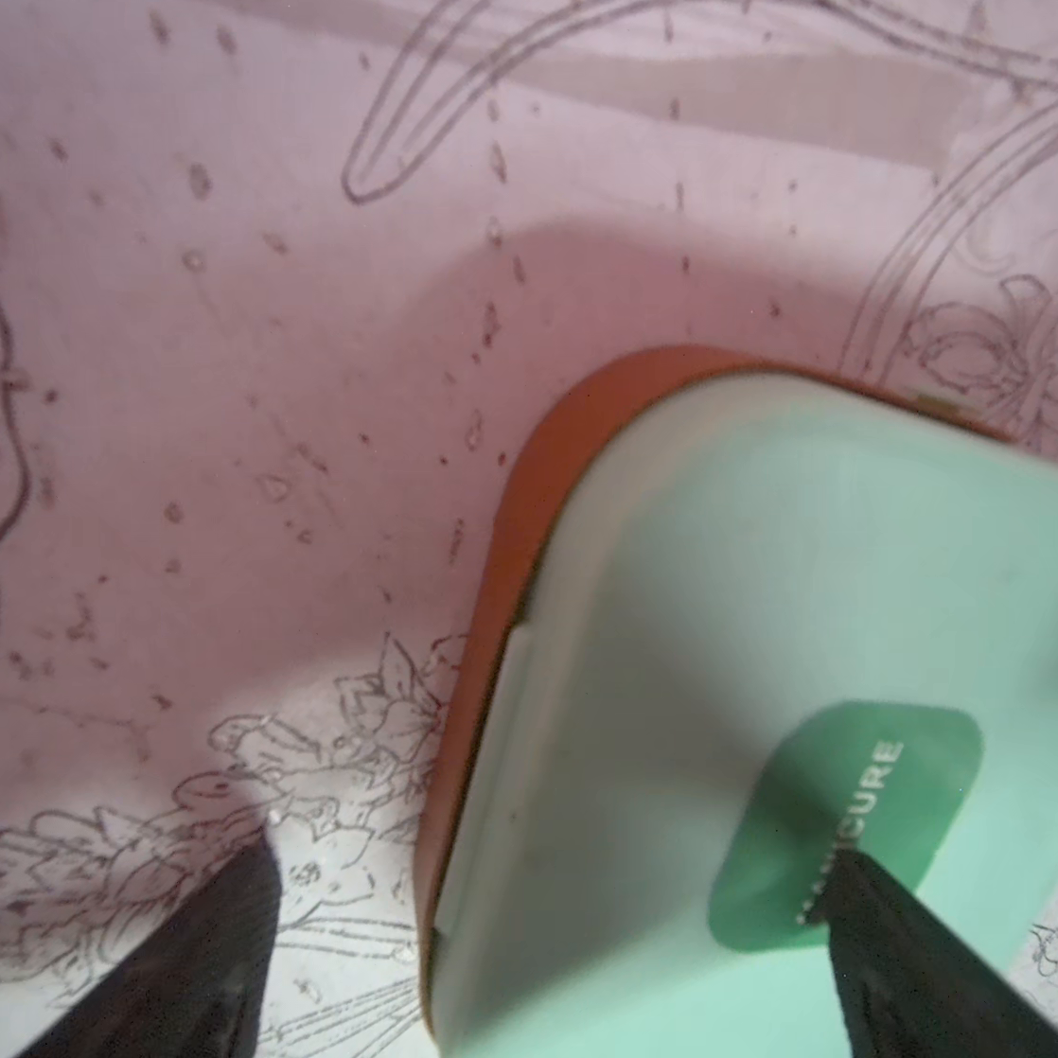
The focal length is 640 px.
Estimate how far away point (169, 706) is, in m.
0.084
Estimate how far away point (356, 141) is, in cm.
6.9
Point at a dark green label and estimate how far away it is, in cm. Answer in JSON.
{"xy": [806, 786], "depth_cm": 8.4}
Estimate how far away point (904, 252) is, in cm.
9.4
